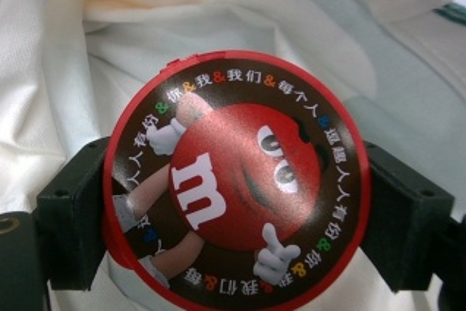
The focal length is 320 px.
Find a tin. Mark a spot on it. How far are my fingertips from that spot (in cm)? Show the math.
Where the fingertips would meet: pixel (225, 153), depth ≈ 11.2 cm
Tin: pixel (235, 179), depth ≈ 7.9 cm
Forward = object depth − fingertip depth = 7.9 − 11.2 = -3.3 cm
Right of the fingertips ≈ 0.0 cm
Down from the fingertips ≈ 0.5 cm
Total distance = √(forward² + right² + down²) = √((-3.3)² + 0.0² + 0.5²) = 3.3 cm
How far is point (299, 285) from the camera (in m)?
0.08
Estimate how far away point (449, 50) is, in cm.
11.1
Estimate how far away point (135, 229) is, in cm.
7.8
